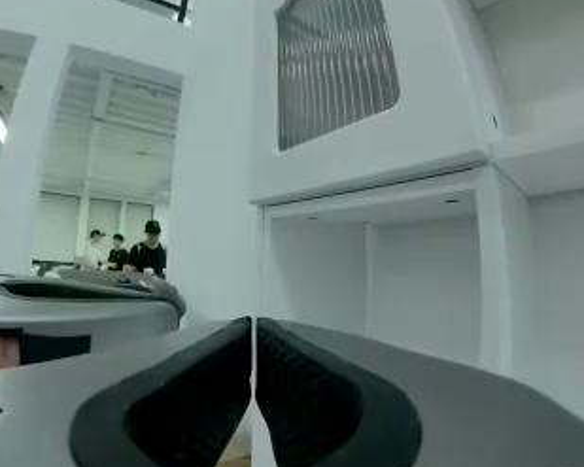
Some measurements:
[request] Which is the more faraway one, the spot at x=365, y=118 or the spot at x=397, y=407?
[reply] spot at x=365, y=118
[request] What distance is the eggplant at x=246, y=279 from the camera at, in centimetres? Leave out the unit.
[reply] Not in frame
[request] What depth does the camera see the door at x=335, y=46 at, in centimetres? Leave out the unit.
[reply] 28.4
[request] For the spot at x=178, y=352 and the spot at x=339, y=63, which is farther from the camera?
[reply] spot at x=339, y=63
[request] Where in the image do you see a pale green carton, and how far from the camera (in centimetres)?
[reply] Not in this picture
